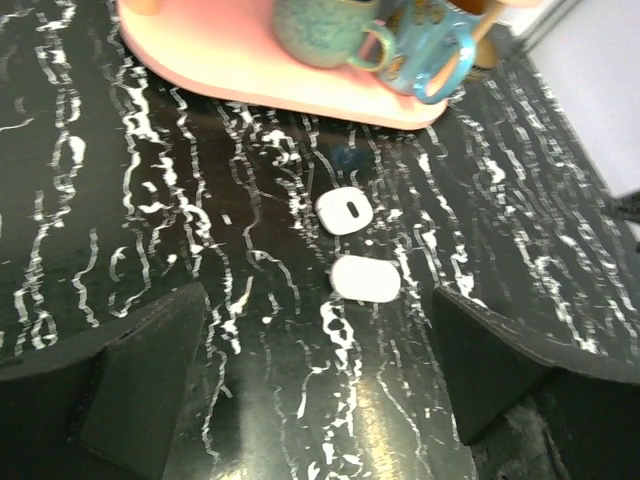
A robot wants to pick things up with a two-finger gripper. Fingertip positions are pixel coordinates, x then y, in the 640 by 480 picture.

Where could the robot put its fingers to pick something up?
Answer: [[326, 188], [357, 241]]

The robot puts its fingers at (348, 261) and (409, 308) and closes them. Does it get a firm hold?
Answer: No

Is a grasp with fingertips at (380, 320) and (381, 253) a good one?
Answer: Yes

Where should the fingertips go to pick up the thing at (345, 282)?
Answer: [[360, 253], [363, 312]]

